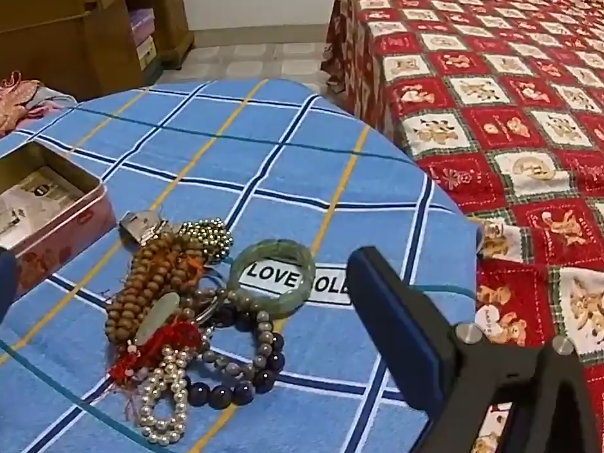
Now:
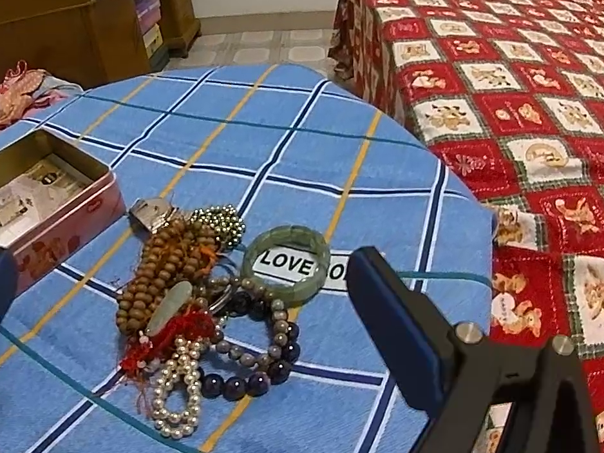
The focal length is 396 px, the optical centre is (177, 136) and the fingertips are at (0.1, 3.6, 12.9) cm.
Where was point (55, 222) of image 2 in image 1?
[46, 233]
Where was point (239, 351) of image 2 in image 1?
[225, 361]
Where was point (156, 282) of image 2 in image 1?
[145, 293]
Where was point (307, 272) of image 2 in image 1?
[293, 285]
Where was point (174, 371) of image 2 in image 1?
[162, 379]
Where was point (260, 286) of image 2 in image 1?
[246, 298]
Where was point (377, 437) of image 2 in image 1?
[360, 445]
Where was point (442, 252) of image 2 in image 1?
[426, 265]
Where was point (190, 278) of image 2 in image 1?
[178, 290]
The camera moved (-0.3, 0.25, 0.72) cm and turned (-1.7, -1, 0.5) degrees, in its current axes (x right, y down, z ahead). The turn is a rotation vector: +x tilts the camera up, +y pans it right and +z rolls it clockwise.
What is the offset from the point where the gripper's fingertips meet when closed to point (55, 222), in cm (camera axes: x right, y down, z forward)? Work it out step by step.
Match in image 1: (46, 233)
Lens distortion: small
Corrected for the turn = (46, 233) rotated by (1.7, 1, -0.5) degrees = (55, 221)
Shift in y = 221 - 222 = -1 px, too small to triangulate
Depth ≈ 30.4 cm
Right of the camera ≈ -9.9 cm
Down from the camera ≈ 7.0 cm
From the fingertips = (right, down, depth) - fingertips = (-9.9, 7.0, 30.4) - (0.1, 3.6, 12.9) = (-10.0, 3.4, 17.5) cm
Would closing now pinch that exact spot? no
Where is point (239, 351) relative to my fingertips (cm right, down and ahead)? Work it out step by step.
Match in image 1: (225, 361)
Lens distortion: too large to triangulate
Depth ≈ 20.6 cm
Right of the camera ≈ 3.7 cm
Down from the camera ≈ 12.6 cm
From the fingertips = (right, down, depth) - fingertips = (3.7, 12.6, 20.6) - (0.1, 3.6, 12.9) = (3.6, 9.0, 7.7) cm
Would closing now pinch that exact spot? no
